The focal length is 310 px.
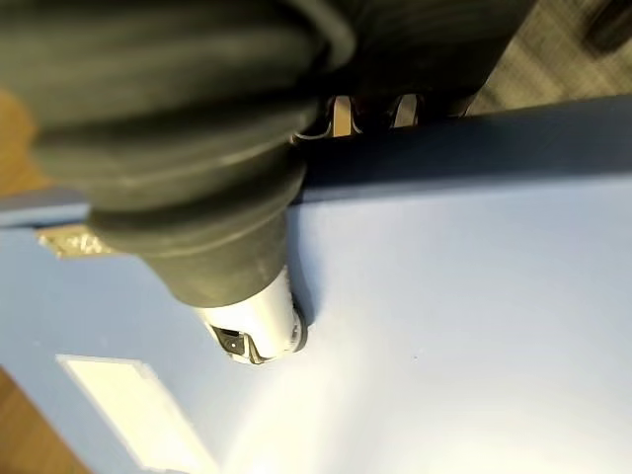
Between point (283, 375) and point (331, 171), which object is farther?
point (283, 375)

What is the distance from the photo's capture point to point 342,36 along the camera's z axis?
63mm

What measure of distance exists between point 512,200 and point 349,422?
4.46 inches

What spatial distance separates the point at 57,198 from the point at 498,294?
0.150 metres

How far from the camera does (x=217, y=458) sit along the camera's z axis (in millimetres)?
182

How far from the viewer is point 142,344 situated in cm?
13.7

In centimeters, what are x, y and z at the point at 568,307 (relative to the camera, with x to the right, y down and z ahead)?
(7.3, 1.5, 8.5)

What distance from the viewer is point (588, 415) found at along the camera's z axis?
105 millimetres

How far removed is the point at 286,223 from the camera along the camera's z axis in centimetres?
8.1

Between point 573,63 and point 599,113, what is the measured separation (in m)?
0.725

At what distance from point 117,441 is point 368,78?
0.795ft

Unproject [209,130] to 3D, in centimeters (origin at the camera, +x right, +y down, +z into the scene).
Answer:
(-1.5, -2.0, 5.1)

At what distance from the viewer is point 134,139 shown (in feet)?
0.162

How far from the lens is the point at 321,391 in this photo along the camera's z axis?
125mm

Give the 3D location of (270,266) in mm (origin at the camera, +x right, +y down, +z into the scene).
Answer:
(-7, 3, 76)

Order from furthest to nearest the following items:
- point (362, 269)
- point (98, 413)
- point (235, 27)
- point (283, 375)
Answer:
point (98, 413)
point (283, 375)
point (362, 269)
point (235, 27)

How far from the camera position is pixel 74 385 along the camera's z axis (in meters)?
0.172

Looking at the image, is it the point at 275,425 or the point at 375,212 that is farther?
the point at 275,425

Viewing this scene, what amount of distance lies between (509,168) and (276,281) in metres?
0.063

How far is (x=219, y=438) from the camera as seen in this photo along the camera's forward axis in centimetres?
16.7

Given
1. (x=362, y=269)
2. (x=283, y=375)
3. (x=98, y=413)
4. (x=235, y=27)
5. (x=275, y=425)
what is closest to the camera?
(x=235, y=27)

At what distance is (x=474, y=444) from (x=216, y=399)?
0.113m

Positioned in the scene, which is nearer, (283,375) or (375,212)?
(375,212)
